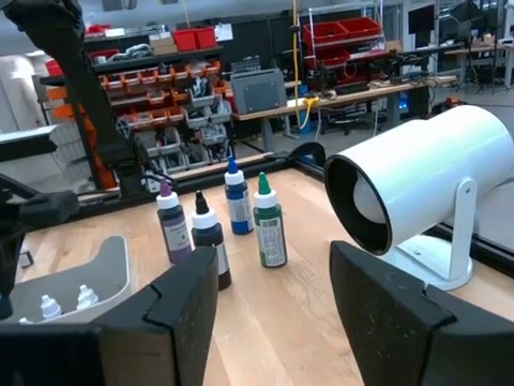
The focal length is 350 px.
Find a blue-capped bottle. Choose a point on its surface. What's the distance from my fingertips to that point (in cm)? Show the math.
Where the fingertips would meet: pixel (275, 253), depth: about 10.9 cm
Blue-capped bottle: pixel (236, 183), depth: about 51.2 cm
Ahead = object depth - fingertip depth = 51.2 - 10.9 = 40.3 cm
Right of the fingertips: about -1.9 cm
Down from the fingertips: about -3.4 cm
Total distance = sqrt(ahead^2 + right^2 + down^2) = sqrt(40.3^2 + (-1.9)^2 + (-3.4)^2) = 40.5 cm
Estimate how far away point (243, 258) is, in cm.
46.7
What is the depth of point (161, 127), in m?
2.392
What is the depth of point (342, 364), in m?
0.285
